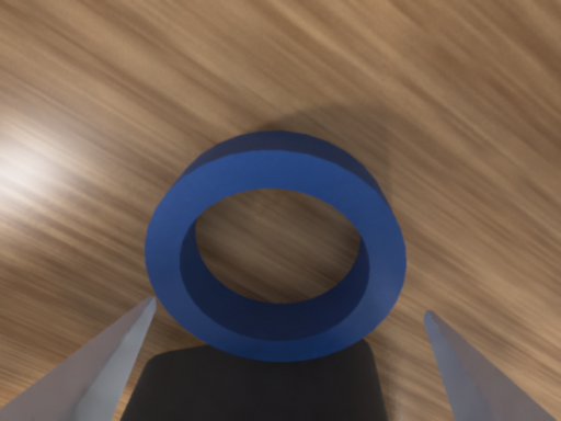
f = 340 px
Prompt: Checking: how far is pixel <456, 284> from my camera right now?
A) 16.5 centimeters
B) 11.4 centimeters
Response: A

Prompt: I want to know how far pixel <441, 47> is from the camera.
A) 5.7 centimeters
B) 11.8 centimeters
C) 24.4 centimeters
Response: B

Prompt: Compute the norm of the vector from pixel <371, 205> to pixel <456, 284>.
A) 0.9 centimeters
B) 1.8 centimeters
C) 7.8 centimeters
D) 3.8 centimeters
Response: C

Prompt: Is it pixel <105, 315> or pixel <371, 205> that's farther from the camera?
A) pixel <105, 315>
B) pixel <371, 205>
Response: A

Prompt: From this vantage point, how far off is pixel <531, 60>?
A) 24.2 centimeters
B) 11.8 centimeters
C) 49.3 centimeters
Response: B

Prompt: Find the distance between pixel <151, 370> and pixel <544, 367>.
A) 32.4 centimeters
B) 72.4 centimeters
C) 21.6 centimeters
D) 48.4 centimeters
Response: C

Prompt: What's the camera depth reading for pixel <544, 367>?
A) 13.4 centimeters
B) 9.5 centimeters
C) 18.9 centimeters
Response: C

